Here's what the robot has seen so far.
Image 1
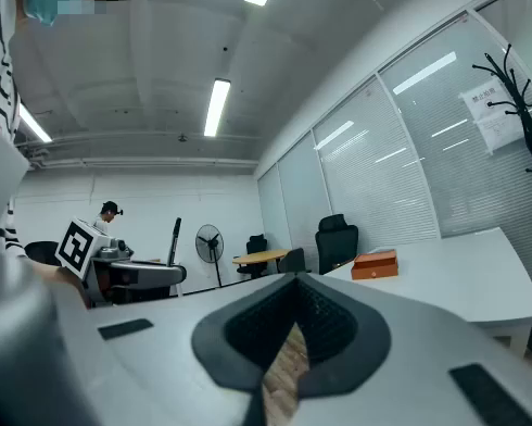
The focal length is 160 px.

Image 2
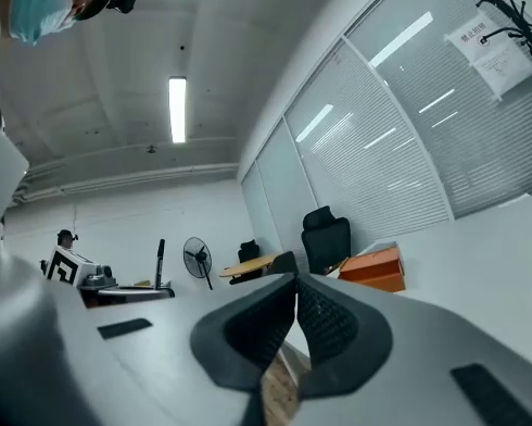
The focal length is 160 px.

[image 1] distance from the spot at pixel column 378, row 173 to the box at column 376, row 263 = 0.92 meters
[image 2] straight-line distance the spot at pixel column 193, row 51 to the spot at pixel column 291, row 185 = 2.45 meters
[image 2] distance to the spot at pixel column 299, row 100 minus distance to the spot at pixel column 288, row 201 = -0.62 meters
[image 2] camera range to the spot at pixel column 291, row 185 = 1.98 meters
